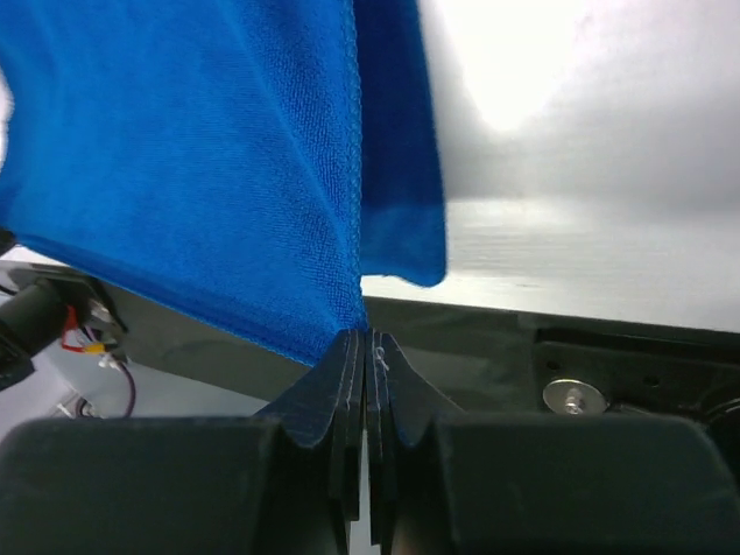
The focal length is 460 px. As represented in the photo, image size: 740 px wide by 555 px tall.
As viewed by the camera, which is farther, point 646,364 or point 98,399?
point 98,399

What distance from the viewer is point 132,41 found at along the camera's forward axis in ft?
0.703

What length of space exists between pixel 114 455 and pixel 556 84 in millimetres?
157

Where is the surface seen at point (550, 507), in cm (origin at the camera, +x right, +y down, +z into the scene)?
(1.1, 1.5, 2.9)

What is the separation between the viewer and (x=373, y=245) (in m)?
0.214

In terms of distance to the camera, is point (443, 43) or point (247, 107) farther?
point (247, 107)

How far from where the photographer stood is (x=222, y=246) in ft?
0.688

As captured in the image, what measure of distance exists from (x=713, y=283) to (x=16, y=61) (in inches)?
14.90

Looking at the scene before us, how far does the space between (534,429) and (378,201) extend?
17.3 cm

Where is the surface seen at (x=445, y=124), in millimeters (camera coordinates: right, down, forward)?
(28, -58, 172)

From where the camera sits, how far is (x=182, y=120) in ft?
0.705

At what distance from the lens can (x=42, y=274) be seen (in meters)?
0.481

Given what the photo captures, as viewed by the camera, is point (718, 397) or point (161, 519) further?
point (718, 397)

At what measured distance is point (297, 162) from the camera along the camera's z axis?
0.579 ft

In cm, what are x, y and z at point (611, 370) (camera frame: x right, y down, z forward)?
(10.0, 3.8, 18.9)

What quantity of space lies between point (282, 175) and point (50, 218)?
0.642 feet

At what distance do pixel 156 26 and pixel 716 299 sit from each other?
0.253 m

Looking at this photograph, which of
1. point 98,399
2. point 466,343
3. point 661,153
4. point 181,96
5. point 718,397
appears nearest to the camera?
point 661,153

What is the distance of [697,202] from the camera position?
0.484 ft

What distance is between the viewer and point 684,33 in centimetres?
12.4

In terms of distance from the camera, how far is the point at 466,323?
0.230 metres

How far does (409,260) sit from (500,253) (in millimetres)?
42

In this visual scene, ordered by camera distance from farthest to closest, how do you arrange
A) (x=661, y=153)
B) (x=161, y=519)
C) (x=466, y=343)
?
(x=466, y=343) → (x=661, y=153) → (x=161, y=519)
